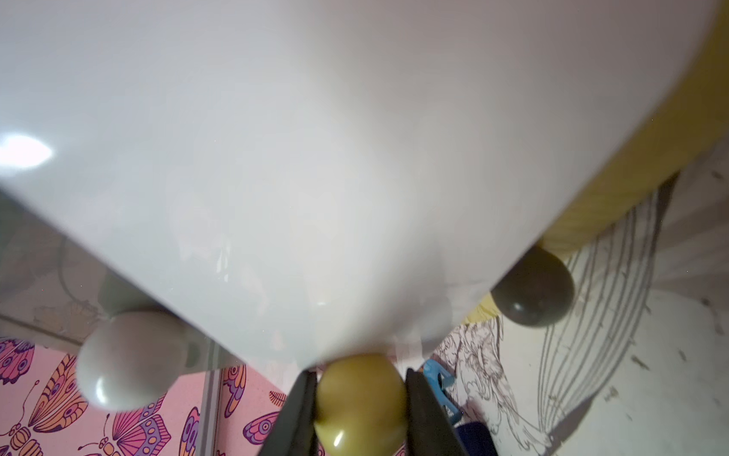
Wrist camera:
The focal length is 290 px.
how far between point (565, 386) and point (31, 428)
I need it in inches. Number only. 36.6
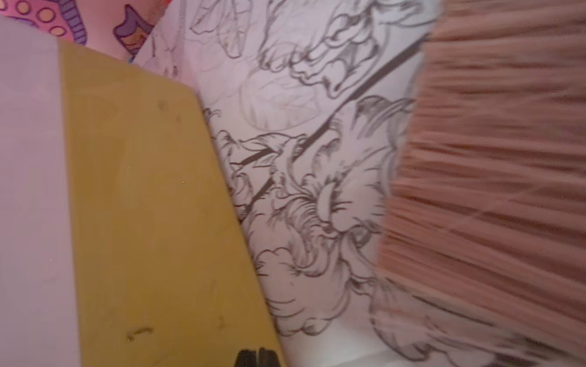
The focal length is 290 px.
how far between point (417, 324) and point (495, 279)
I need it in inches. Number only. 1.1
